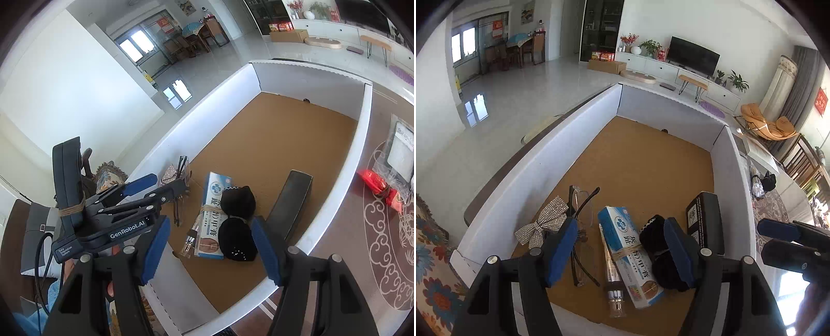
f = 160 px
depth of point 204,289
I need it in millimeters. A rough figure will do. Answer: 218
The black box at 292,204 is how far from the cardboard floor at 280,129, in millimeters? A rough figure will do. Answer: 197
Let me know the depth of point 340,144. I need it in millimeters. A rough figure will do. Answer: 221
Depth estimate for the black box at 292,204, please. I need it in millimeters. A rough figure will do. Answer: 170
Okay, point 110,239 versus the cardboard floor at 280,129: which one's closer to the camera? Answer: point 110,239
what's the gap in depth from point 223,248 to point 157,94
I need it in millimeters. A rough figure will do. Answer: 2622
